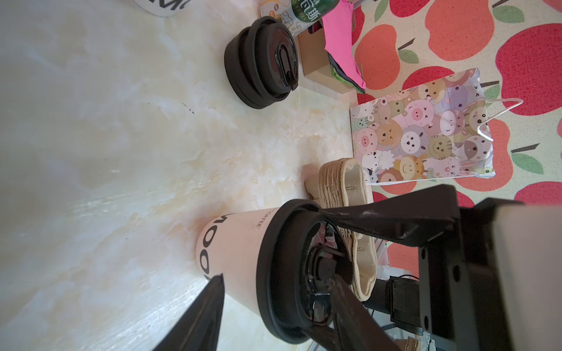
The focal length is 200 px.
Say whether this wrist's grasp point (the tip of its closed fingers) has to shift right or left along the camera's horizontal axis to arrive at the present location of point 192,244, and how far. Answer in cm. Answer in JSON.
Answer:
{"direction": "left", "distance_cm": 8.1}

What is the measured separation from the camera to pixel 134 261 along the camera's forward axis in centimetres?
15.6

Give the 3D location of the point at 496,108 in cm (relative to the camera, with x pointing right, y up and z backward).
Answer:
(57.0, 15.2, -50.8)

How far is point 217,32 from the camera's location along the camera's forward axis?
24.2cm

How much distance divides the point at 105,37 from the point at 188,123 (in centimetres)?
8.4

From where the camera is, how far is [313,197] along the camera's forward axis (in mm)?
346

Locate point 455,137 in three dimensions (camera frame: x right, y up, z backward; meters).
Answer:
(0.386, 0.068, -0.423)

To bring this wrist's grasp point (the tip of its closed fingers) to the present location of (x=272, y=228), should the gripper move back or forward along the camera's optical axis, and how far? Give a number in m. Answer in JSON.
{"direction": "forward", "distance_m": 0.030}

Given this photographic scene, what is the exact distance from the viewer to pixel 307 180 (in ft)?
1.16

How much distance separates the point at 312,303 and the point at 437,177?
469mm

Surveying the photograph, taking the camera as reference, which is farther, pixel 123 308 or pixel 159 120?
pixel 159 120

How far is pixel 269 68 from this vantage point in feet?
0.72

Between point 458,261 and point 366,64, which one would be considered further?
point 366,64

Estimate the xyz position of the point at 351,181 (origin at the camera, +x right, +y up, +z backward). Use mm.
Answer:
(138, -16, -360)

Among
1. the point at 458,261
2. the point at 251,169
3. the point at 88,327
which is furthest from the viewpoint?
the point at 251,169

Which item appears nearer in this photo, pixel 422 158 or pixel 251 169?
pixel 251 169

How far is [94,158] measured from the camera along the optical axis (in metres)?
0.14

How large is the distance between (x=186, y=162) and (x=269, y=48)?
146 mm

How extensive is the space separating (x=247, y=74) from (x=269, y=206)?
16.2cm

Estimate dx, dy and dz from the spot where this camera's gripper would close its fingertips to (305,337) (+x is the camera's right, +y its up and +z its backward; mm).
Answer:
(19, -48, -32)

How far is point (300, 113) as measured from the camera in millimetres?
369

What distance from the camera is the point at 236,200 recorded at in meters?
0.24

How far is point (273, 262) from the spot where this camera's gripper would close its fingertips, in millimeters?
26

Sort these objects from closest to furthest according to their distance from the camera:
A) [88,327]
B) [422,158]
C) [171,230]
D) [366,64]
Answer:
[88,327] → [171,230] → [422,158] → [366,64]

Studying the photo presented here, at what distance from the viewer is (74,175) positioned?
13.5 cm

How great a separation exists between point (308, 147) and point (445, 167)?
12.54 inches

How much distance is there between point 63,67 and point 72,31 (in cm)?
2.7
